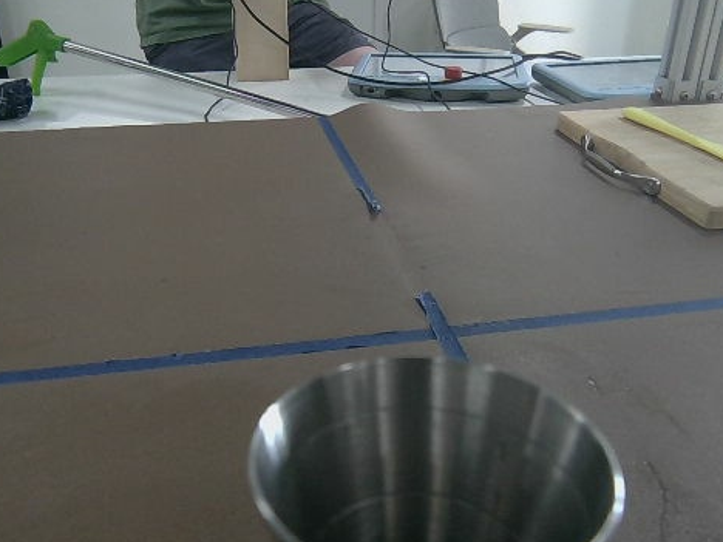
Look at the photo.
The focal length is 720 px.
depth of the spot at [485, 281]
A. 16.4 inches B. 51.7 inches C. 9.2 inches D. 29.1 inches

A

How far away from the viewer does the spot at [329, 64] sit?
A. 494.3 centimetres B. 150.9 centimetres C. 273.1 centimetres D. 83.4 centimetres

B

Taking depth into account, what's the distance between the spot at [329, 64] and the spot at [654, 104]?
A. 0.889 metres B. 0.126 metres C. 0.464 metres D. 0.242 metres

A

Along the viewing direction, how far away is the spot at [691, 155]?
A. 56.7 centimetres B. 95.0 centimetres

A

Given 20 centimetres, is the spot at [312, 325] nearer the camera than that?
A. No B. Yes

A

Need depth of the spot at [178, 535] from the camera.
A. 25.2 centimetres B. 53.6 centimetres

A

